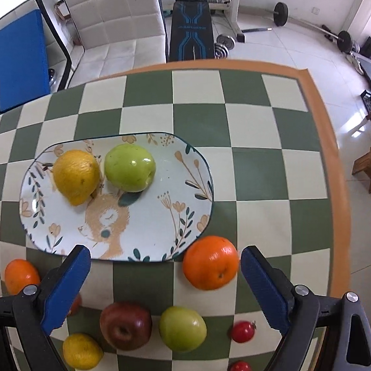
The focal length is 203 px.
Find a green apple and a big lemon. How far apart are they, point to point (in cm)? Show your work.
Green apple: pixel (130, 167), depth ≈ 21.4 cm
Big lemon: pixel (76, 176), depth ≈ 21.3 cm
Offset across the image ≈ 6.4 cm
Depth offset = 21.4 − 21.3 = 0.1 cm
Straight-line distance = √(offset across the image² + depth offset²) = √(6.4² + 0.1²) = 6.4 cm
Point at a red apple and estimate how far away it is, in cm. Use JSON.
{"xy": [126, 325], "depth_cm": 17.9}
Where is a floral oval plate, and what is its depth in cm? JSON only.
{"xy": [153, 225], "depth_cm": 24.3}
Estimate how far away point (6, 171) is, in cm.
29.9
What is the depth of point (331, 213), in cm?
22.5
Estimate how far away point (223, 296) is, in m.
0.223
